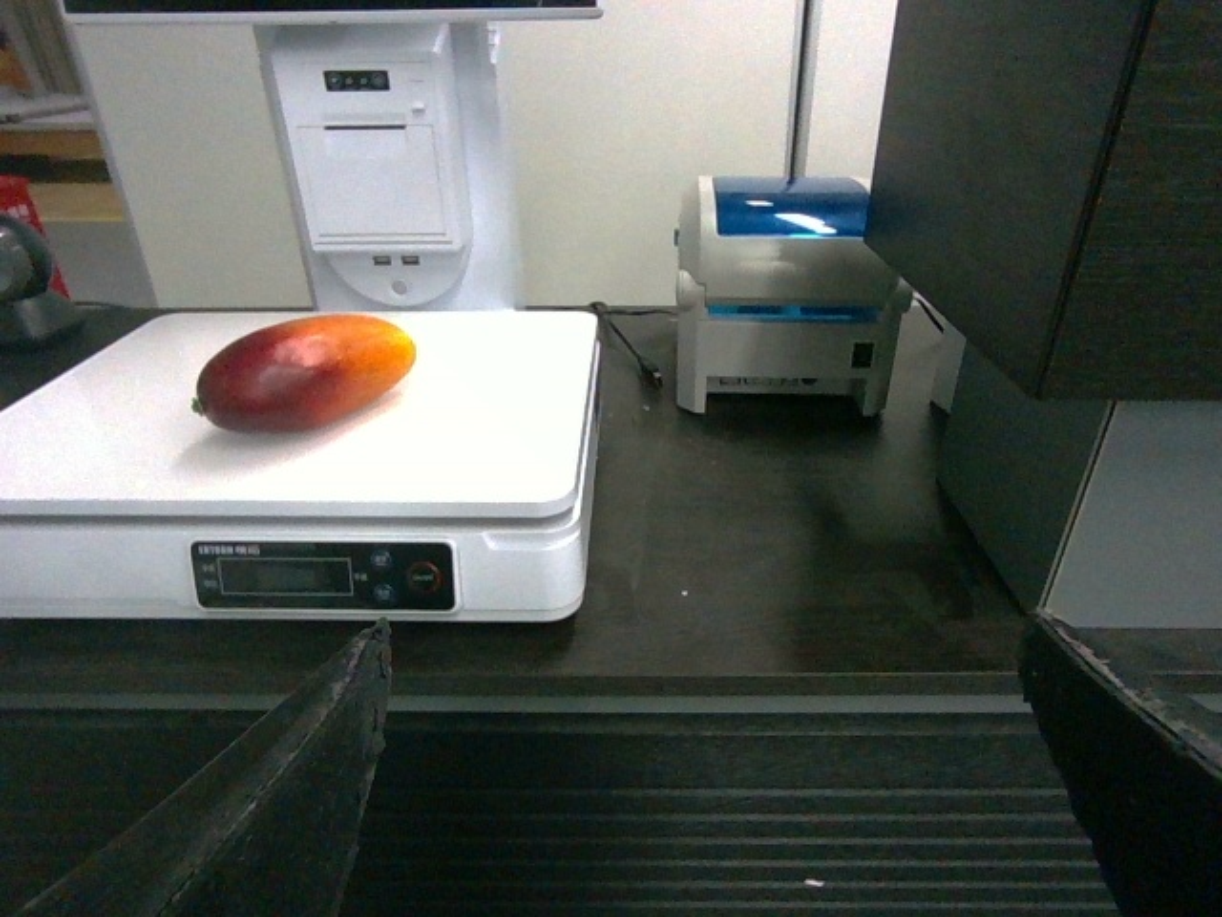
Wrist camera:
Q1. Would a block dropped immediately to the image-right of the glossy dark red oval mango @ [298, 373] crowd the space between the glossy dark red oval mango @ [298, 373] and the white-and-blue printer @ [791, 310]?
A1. yes

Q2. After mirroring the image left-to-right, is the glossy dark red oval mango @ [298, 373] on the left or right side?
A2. right

